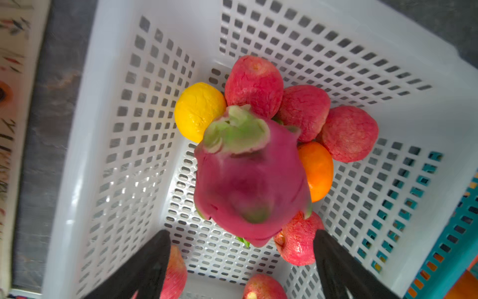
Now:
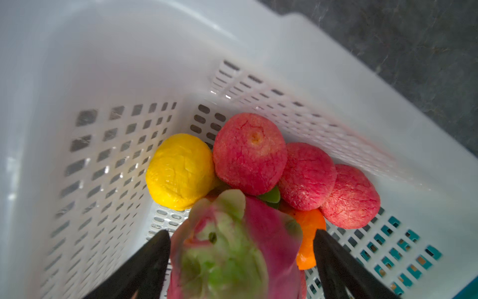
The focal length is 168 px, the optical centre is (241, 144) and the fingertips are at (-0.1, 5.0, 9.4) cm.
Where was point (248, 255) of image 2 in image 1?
[253, 121]
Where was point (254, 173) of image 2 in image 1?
[256, 89]
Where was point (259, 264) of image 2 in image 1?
[262, 125]
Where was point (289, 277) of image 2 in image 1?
[289, 146]
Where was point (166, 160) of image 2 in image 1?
[190, 96]
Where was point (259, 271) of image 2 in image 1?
[262, 128]
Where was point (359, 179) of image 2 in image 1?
[354, 109]
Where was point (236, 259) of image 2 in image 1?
[244, 121]
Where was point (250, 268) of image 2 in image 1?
[255, 125]
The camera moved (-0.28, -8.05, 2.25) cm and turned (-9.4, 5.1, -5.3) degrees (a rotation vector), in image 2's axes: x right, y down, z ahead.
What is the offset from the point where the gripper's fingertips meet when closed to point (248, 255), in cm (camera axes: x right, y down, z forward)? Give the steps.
In image 1: (253, 121)
Lens distortion: small
With the camera's turn undone = (253, 121) rotated by (9.4, -5.1, 5.3) degrees = (242, 93)
Shift in y = 93 - 255 = -162 px
Pixels from centre = 93 - 144 = -51 px
Depth = (focal length * move down - pixels from centre * move ahead) / shift = (168 * (-8.05) - (-51) * 2.25) / (-162) = (-1352.4 - (-114.75)) / (-162) = -1237.65 / (-162) = 7.6 cm
Right of the camera: about 0.3 cm
Down from the camera: about 4.8 cm
From the fingertips = (right, down, depth) - fingertips = (0.3, 4.8, 7.6) - (-0.1, 5.0, 9.4) = (0.4, -0.2, -1.8) cm
Would the fingertips close on that exact spot? maybe
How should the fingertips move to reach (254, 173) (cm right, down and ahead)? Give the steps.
In image 1: (256, 89)
Lens distortion: small
With the camera's turn undone = (256, 89) rotated by (9.4, -5.1, 5.3) degrees = (248, 58)
Shift in y = 58 - 173 = -115 px
Pixels from centre = 58 - 144 = -86 px
Depth = (focal length * move down - pixels from centre * move ahead) / shift = (168 * (-8.05) - (-86) * 2.25) / (-115) = (-1352.4 - (-193.5)) / (-115) = -1158.9 / (-115) = 10.1 cm
Right of the camera = (x - centre x) * depth / focal length = (254 - 241) * 10.1 / 168 = 0.8 cm
Down from the camera = (y - centre y) * depth / focal length = (173 - 144) * 10.1 / 168 = 1.7 cm
From the fingertips = (right, down, depth) - fingertips = (0.8, 1.7, 10.1) - (-0.1, 5.0, 9.4) = (0.9, -3.3, 0.7) cm
Would the fingertips close on that exact spot? no
